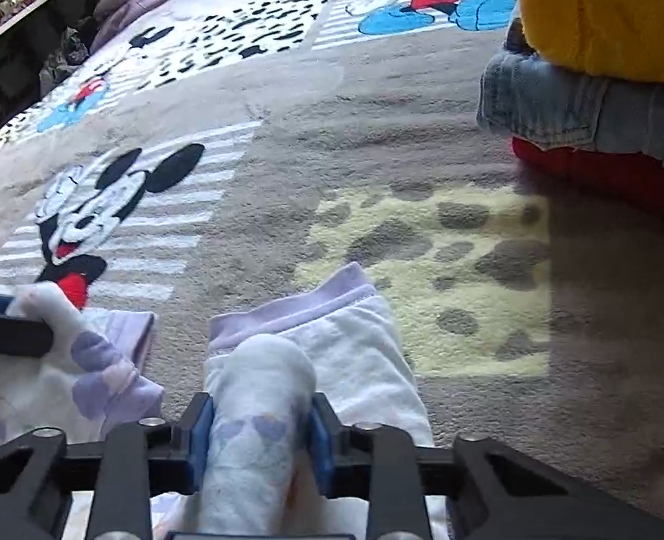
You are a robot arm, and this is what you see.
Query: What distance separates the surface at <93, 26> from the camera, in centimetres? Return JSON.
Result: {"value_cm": 148.1}
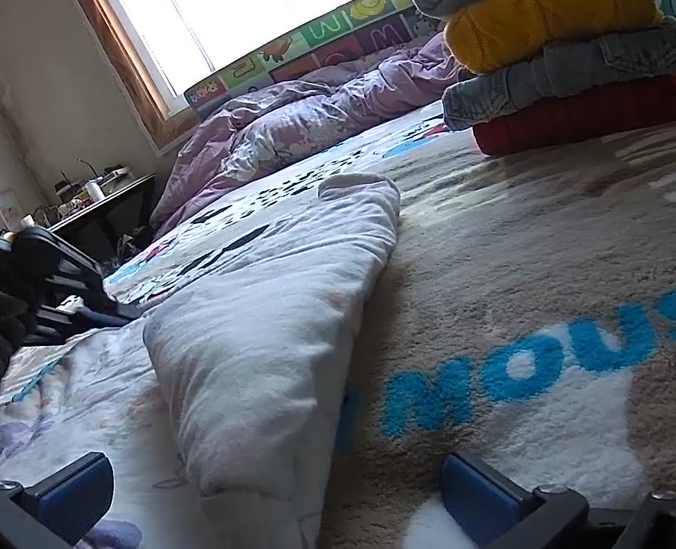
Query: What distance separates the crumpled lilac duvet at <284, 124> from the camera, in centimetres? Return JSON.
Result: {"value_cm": 152.0}
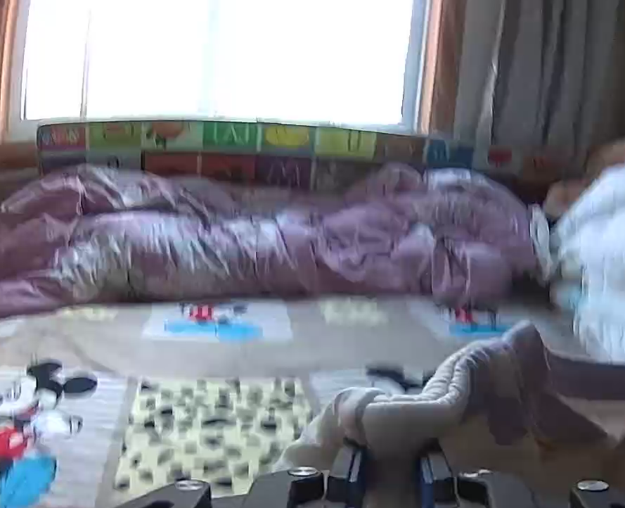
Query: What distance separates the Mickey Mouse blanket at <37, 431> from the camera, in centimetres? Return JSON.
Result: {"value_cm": 63.4}
